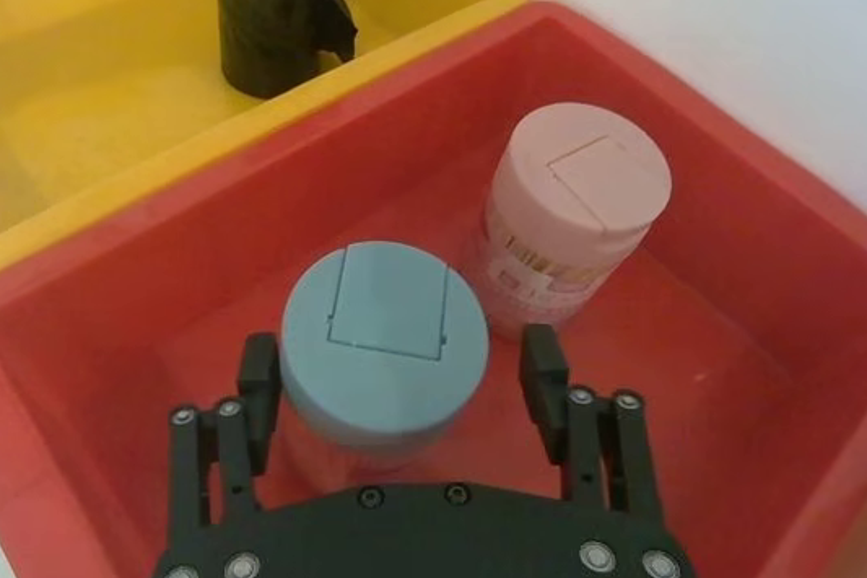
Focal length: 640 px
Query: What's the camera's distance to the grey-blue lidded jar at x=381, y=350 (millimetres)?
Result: The camera is 153 millimetres from the grey-blue lidded jar at x=381, y=350.
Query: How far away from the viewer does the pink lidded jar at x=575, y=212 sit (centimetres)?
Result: That's 17.8 centimetres.
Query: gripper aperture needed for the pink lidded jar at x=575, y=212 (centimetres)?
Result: About 4.6 centimetres across.
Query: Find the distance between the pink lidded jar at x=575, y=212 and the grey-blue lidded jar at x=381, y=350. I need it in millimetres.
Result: About 68 millimetres, straight-line.
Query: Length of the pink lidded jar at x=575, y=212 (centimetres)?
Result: Somewhere around 7.6 centimetres.
